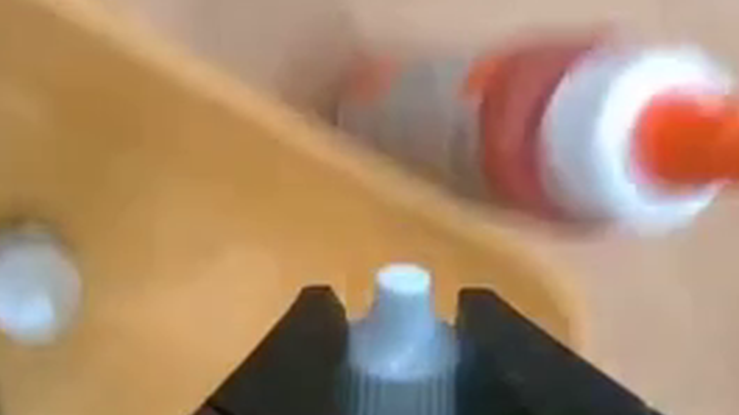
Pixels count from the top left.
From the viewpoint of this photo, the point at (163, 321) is 21 cm away.
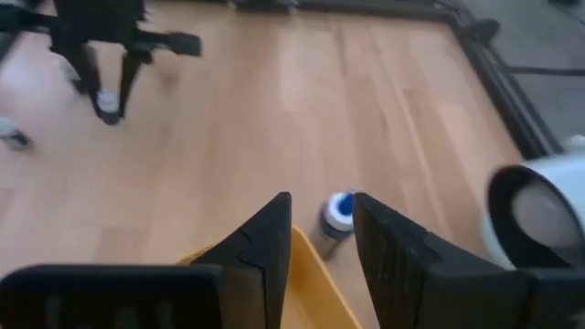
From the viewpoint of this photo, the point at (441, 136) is 42 cm away.
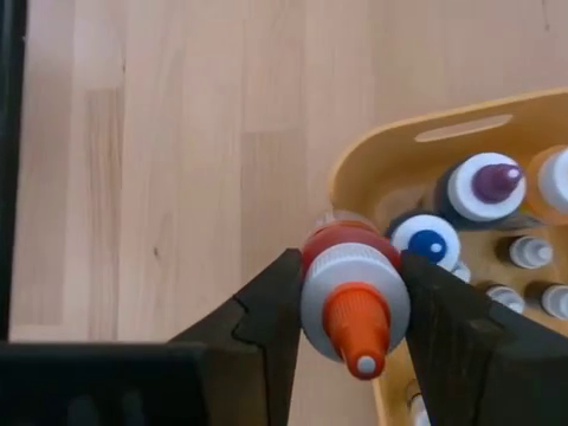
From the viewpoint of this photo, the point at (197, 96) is 29 cm away.
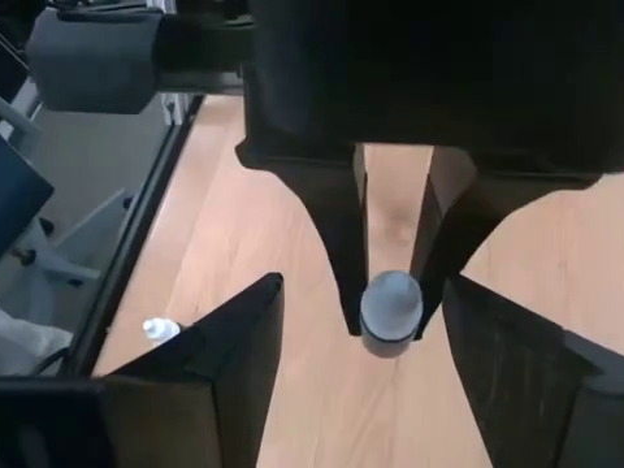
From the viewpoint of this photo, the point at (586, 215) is 27 cm away.
